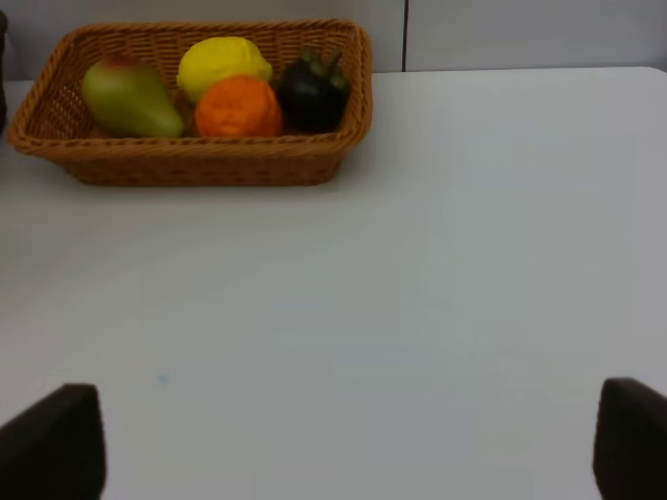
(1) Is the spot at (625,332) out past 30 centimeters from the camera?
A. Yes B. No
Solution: A. Yes
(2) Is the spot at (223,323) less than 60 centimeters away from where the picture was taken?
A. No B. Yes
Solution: B. Yes
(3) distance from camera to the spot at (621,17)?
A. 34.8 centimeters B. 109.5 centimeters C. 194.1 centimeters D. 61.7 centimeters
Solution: D. 61.7 centimeters
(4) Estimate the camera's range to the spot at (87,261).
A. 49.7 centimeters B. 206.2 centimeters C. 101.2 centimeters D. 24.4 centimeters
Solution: A. 49.7 centimeters
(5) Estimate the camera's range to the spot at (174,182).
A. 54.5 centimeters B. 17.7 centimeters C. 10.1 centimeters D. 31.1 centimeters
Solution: A. 54.5 centimeters
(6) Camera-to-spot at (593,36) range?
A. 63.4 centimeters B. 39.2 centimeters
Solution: A. 63.4 centimeters
